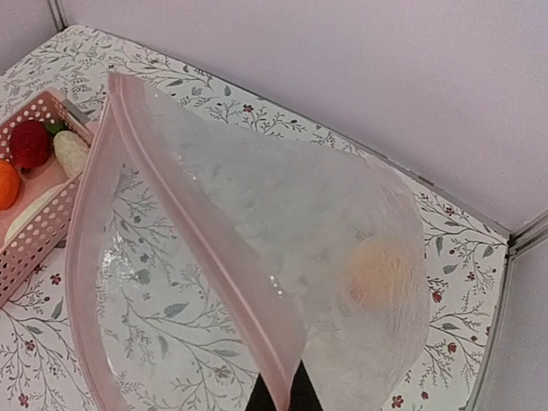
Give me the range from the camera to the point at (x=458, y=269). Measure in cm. Looks like 40.0 cm.
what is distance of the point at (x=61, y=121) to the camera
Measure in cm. About 42.3 cm.
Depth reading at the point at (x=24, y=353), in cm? About 28.2 cm from the camera.
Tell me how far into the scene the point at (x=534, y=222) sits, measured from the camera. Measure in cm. 40.8 cm or so.
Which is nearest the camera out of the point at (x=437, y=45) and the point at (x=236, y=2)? The point at (x=437, y=45) is in front.
